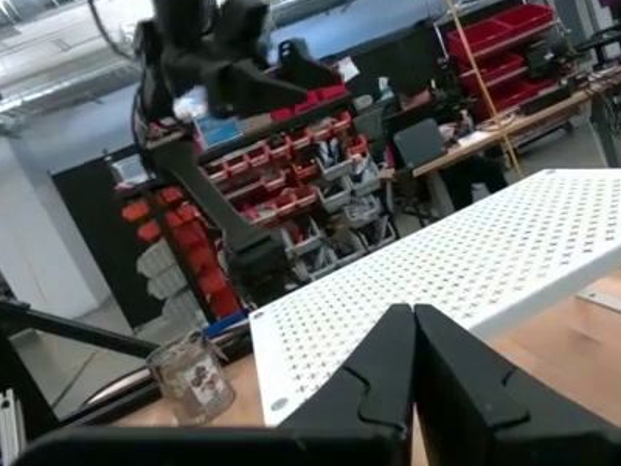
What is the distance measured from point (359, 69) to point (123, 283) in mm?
3066

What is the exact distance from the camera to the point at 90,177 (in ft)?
11.59

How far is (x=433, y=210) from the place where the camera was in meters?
2.82

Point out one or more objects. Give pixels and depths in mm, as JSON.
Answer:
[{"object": "large white perforated board", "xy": [528, 250], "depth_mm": 310}]

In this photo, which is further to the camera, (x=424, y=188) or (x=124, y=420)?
(x=424, y=188)

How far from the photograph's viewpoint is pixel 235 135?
2.29 meters

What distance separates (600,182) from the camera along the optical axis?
37.0 cm

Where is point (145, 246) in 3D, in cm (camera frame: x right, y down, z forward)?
(-110.5, 9.0, 350.4)

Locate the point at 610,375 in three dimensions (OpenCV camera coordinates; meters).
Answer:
(0.233, 0.110, 0.364)

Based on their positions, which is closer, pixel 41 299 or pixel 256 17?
pixel 256 17

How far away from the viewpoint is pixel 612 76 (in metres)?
2.54

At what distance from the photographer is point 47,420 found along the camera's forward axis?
744mm

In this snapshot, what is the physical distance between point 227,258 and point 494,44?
4404 mm

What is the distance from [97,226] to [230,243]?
10.215ft

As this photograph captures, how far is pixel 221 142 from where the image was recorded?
2283 mm

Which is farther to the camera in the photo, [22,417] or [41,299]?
[41,299]

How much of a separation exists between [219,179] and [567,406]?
7.607 feet

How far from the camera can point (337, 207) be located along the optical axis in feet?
7.85
